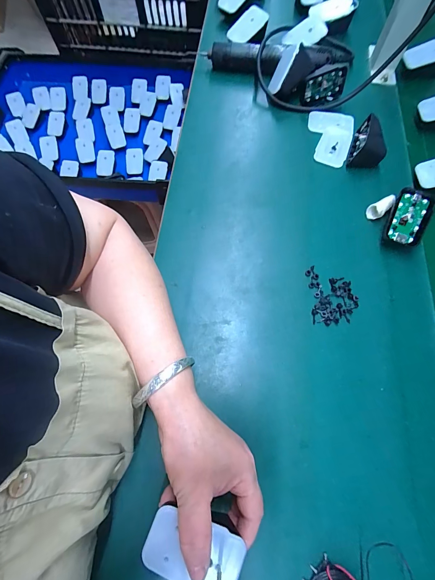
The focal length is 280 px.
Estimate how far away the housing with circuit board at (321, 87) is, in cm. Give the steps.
Edge pixels: (303, 84), (344, 84)
True span ≈ 6.4 cm
Apparent span = 344 - 303 = 41 px
Distance = focal length · true span / apparent span = 280 · 6.4 / 41 = 43.7 cm
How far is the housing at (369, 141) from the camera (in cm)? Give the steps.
Edge pixels: (373, 113), (356, 169)
True span ≈ 8.4 cm
Apparent span = √((373 - 356)² + (169 - 113)²) = 59 px
Distance = focal length · true span / apparent span = 280 · 8.4 / 59 = 39.9 cm
